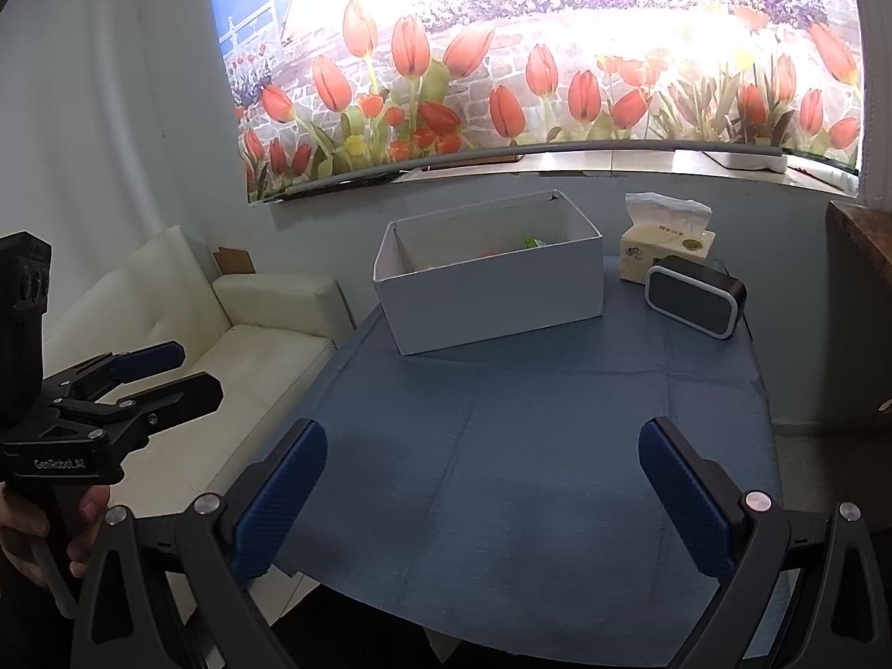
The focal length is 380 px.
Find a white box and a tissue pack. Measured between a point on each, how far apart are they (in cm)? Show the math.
White box: at (456, 277), depth ≈ 44.9 cm
Tissue pack: at (669, 224), depth ≈ 49.6 cm
Difference across the image ≈ 31.7 cm
Depth difference = 49.6 - 44.9 = 4.7 cm
Straight-line distance = √(difference across the image² + depth difference²) = √(31.7² + 4.7²) = 32.0 cm
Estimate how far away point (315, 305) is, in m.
1.008
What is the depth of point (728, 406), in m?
0.336
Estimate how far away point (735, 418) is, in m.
0.321
